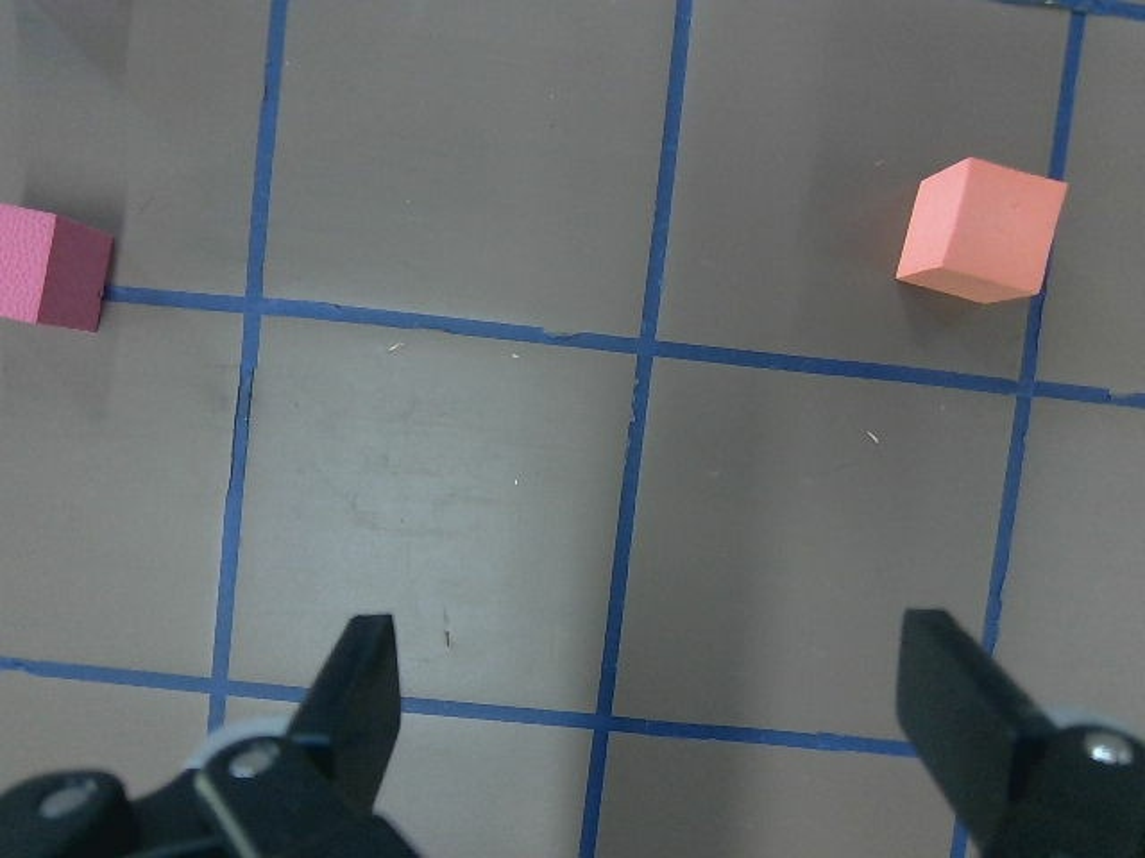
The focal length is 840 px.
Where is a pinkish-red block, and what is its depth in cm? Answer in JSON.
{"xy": [54, 258], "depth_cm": 44.8}
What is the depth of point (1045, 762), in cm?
9.8
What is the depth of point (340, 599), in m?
0.516
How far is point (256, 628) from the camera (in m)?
0.516
